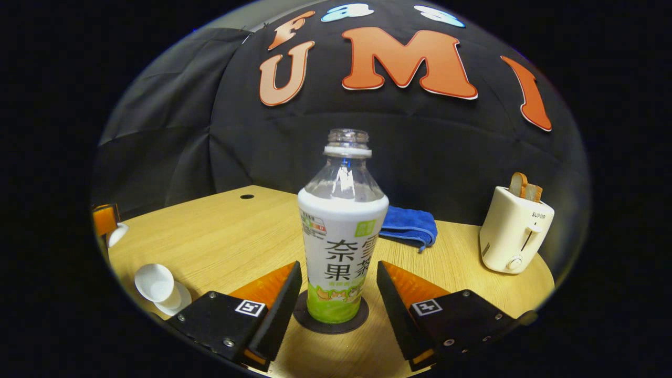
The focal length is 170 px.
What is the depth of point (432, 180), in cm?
39.7
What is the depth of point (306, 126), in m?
0.50
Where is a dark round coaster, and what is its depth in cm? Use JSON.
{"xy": [300, 316], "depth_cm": 13.8}
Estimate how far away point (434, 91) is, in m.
0.30
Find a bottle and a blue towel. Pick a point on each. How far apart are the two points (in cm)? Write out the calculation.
Bottle: at (344, 202), depth ≈ 9.1 cm
Blue towel: at (409, 224), depth ≈ 33.6 cm
Gap in the image plane ≈ 16.9 cm
Depth gap = 33.6 − 9.1 = 24.5 cm
Distance = √(gap in the image plane² + depth gap²) = √(16.9² + 24.5²) = 29.8 cm
